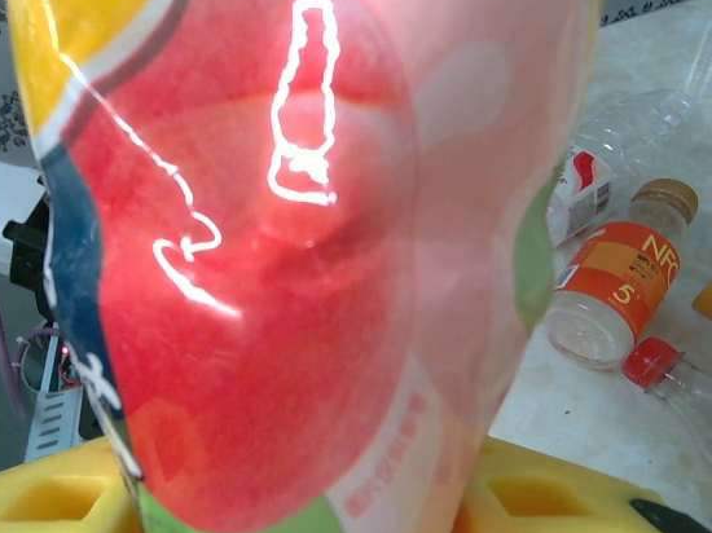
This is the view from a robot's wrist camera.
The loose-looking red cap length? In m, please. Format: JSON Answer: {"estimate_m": 0.030}
